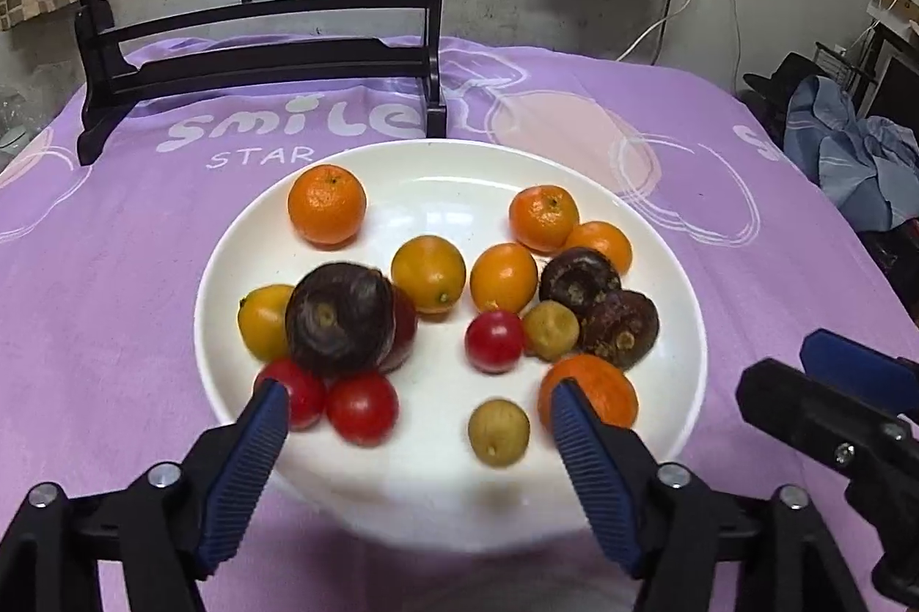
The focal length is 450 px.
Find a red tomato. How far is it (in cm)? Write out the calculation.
Pixel: (361, 403)
Opposite edges: (326, 409), (398, 409)
Apparent size = 398 - 326 = 72 px
Actual size ≈ 2.8 cm
Distance = focal length * actual size / apparent size = 450 * 2.8 / 72 = 17.5 cm
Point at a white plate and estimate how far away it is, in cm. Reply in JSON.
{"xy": [418, 489], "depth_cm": 16.8}
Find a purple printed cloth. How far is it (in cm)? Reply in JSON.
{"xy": [39, 357], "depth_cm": 19.5}
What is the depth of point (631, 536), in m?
0.064
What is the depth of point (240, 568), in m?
0.144
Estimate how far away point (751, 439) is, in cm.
18.6
